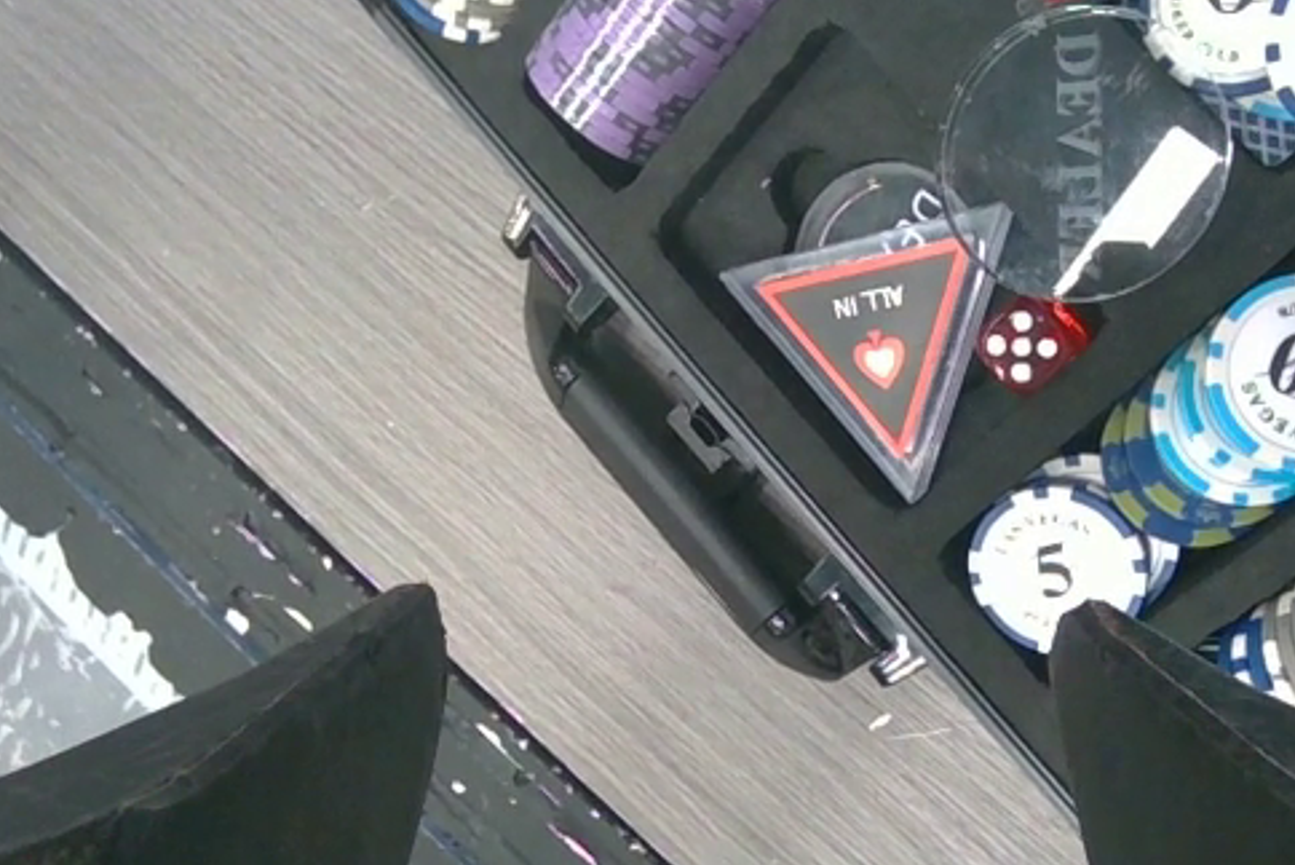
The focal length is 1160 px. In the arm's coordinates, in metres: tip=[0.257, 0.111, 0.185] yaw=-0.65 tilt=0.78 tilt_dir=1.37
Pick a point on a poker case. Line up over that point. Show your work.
Poker case: at (825, 561)
Going straight down, the gripper lands at: (971, 464)
Error right in the image ≈ -0.038 m
Error up in the image ≈ -0.028 m
Image right, in the arm's axes = (cos(yaw), sin(yaw)) = (cos(-0.65), sin(-0.65)) = (0.796, -0.605)
Image up, in the arm's axes = (-sin(yaw), cos(yaw)) = (0.605, 0.796)
Move = error right × image right + error up × image up = -0.038 × (0.796, -0.605) + (-0.028) × (0.605, 0.796) = (-0.047, 0.001) m
Goal = tip + move = (0.257, 0.111) + (-0.047, 0.001) = (0.210, 0.112) m
Distance to move = √((-0.047)² + 0.001²) = 0.047 m
Lined up already (within 0.02 m)? 0.047 ≥ 0.02, so no
